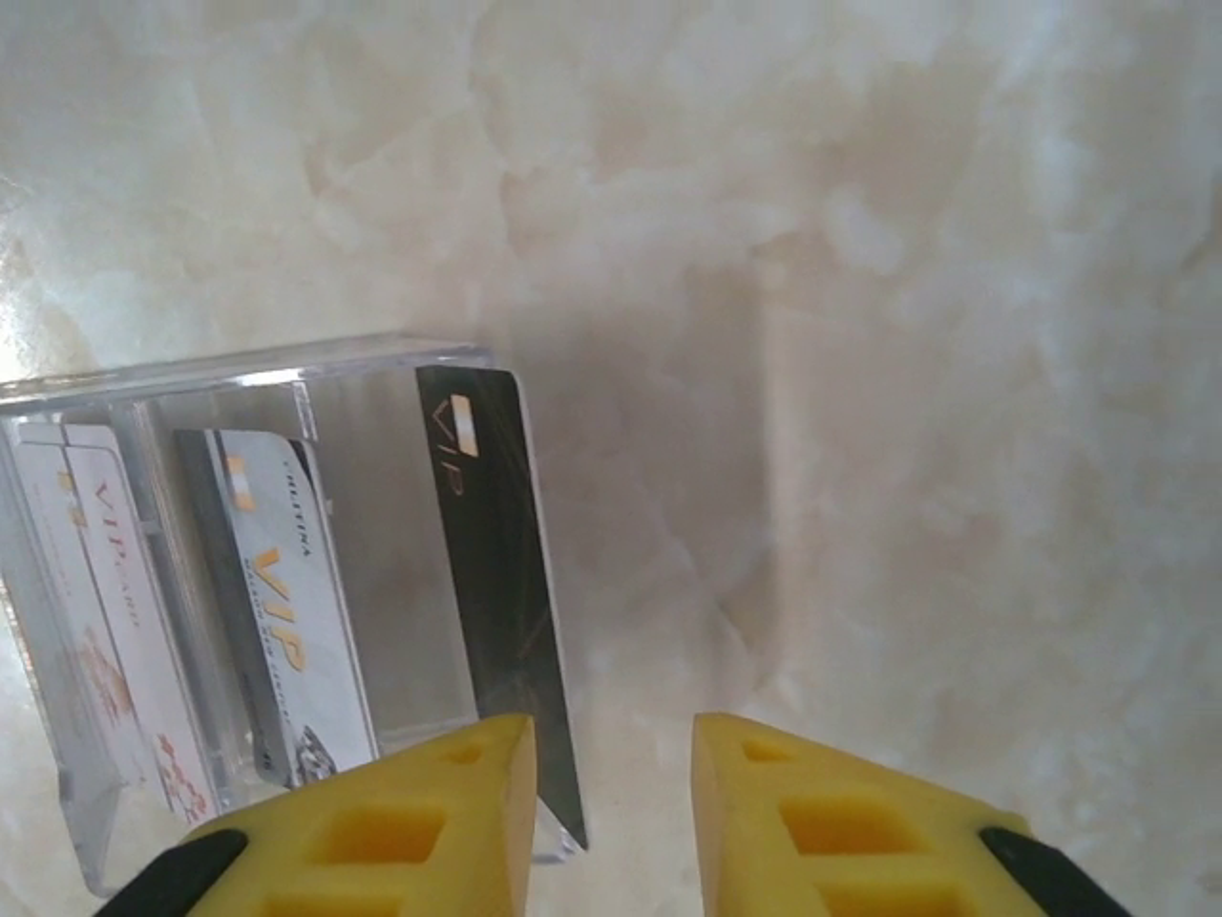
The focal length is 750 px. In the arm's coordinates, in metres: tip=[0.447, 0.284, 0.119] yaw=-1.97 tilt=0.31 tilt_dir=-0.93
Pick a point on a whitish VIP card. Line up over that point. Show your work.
Whitish VIP card: pixel (277, 612)
Going straight down, the gripper lands at: (546, 529)
Offset right in the picture ≈ -0.057 m
Offset up in the picture ≈ -0.003 m
Picture right, in the arm's axes = (cos(yaw), sin(yaw)) = (cos(-1.97), sin(-1.97)) = (-0.389, -0.921)
Picture up, in the arm's axes = (-sin(yaw), cos(yaw)) = (0.921, -0.389)
Move = offset right * picture right + offset up * picture up = -0.057 * (-0.389, -0.921) + (-0.003) * (0.921, -0.389) = (0.019, 0.054) m
New position = tip + move = (0.447, 0.284) + (0.019, 0.054) = (0.466, 0.338) m
Distance to move = sqrt(0.019^2 + 0.054^2) = 0.057 m
Already lined up (within 0.02 m)? 0.057 >= 0.02, so no
